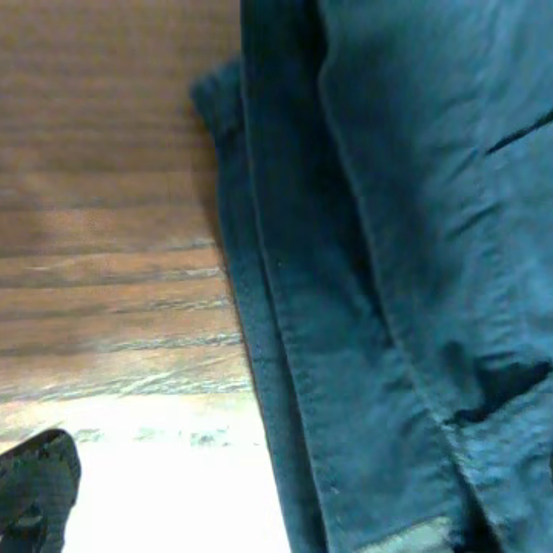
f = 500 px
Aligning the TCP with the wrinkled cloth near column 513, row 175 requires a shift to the right.
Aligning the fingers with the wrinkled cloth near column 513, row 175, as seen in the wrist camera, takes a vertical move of 2.7cm up.
